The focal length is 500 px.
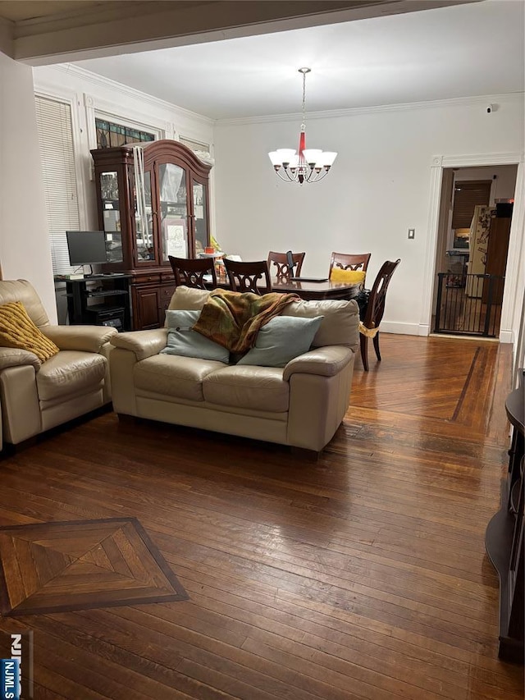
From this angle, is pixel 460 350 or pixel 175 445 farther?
pixel 460 350

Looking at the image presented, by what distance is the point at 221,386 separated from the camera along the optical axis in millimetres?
3010

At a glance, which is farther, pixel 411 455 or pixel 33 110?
pixel 33 110

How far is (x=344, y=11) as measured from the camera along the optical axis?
9.32 ft

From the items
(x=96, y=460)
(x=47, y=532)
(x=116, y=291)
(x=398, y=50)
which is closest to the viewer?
(x=47, y=532)

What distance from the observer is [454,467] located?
9.37ft

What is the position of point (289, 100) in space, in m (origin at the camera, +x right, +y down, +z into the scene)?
(0.33, -2.96, 5.91)

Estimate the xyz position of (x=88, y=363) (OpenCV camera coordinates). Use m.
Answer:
(-1.18, 0.09, 3.38)

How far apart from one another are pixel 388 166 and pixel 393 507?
504 centimetres

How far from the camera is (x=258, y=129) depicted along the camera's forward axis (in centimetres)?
687

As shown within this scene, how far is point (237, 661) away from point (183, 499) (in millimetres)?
1030

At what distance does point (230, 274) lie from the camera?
13.9ft

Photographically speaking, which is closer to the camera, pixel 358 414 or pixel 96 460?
pixel 96 460

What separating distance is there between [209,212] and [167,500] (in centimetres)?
499

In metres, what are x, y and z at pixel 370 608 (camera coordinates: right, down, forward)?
(0.39, 0.93, 1.79)

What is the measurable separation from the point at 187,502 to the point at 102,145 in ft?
13.9

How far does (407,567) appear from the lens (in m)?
2.00

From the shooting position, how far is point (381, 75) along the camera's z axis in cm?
488

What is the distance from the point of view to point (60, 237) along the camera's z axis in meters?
4.85

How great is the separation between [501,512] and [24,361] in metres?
2.69

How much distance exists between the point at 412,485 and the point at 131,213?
3.93m

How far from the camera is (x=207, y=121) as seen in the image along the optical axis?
22.8 ft

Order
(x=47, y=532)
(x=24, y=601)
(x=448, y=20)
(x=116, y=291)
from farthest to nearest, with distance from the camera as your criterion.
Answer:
(x=116, y=291) → (x=448, y=20) → (x=47, y=532) → (x=24, y=601)
